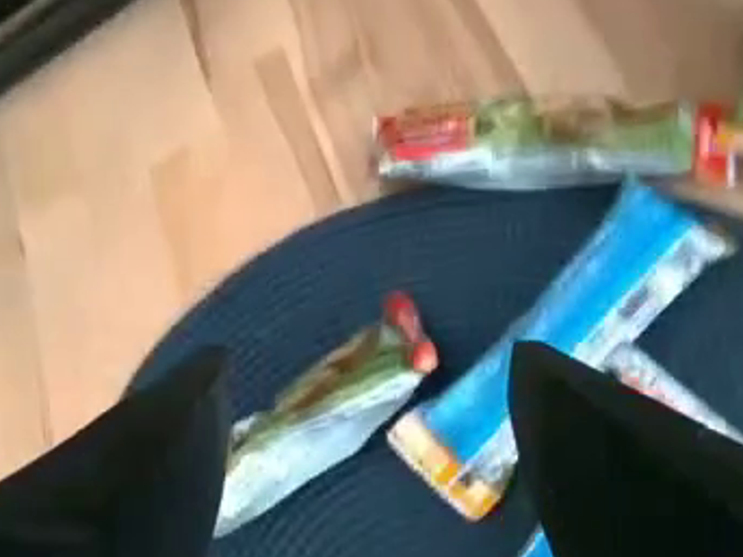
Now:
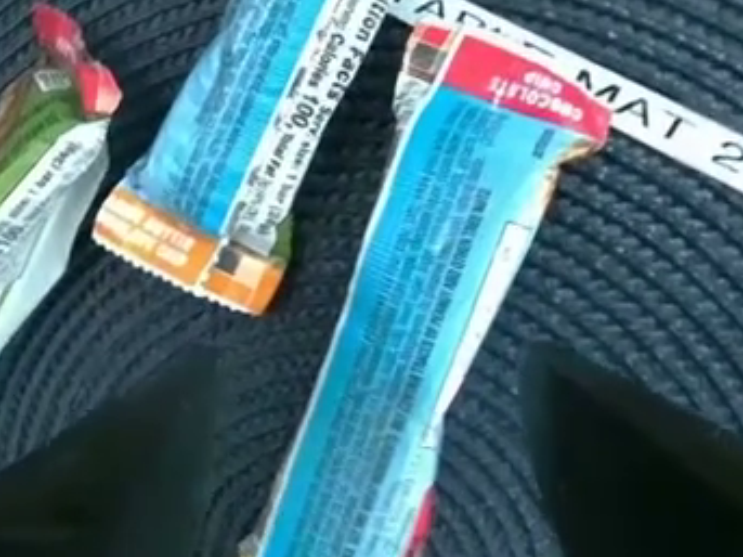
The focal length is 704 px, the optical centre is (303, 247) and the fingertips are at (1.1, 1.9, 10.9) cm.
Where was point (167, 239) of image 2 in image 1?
[434, 454]
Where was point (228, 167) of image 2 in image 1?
[485, 427]
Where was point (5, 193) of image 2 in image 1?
[350, 397]
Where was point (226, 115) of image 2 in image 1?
[494, 396]
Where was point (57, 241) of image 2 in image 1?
[360, 430]
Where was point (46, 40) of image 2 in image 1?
[397, 312]
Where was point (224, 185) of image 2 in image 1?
[478, 436]
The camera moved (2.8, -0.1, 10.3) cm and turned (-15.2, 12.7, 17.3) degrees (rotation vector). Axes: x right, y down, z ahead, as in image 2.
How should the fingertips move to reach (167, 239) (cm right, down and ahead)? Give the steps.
Match in image 1: (434, 454)
Lens distortion: small
With the camera's turn undone = (434, 454) rotated by (15.2, -12.7, -17.3) degrees = (301, 239)
Parallax in x = 301 - 167 = 134 px
Pixels from centre = 301 - 303 = -2 px
Depth = (focal length × move right - pixels from centre × move ahead) / parallax = (704 × 2.8 - (-2) × 10.3) / 134 = (1971.2 - (-20.6)) / 134 = 1991.8 / 134 = 14.9 cm
Right of the camera = (x - centre x) × depth / focal length = (167 - 303) × 14.9 / 704 = -2.9 cm
Down from the camera = (y - centre y) × depth / focal length = (239 - 247) × 14.9 / 704 = -0.2 cm
From the fingertips = (right, down, depth) - fingertips = (-2.9, -0.2, 14.9) - (1.1, 1.9, 10.9) = (-4.0, -2.1, 4.0) cm
Between the fingers? no
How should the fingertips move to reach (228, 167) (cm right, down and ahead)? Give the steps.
Match in image 1: (485, 427)
Lens distortion: small
With the camera's turn undone = (485, 427) rotated by (15.2, -12.7, -17.3) degrees = (339, 200)
Parallax in x = 339 - 228 = 111 px
Pixels from centre = 339 - 303 = 36 px
Depth = (focal length × move right - pixels from centre × move ahead) / parallax = (704 × 2.8 - 36 × 10.3) / 111 = (1971.2 - 370.8) / 111 = 1600.4 / 111 = 14.4 cm
Right of the camera = (x - centre x) × depth / focal length = (228 - 303) × 14.4 / 704 = -1.5 cm
Down from the camera = (y - centre y) × depth / focal length = (167 - 247) × 14.4 / 704 = -1.6 cm
From the fingertips = (right, down, depth) - fingertips = (-1.5, -1.6, 14.4) - (1.1, 1.9, 10.9) = (-2.6, -3.5, 3.5) cm
Between the fingers? no
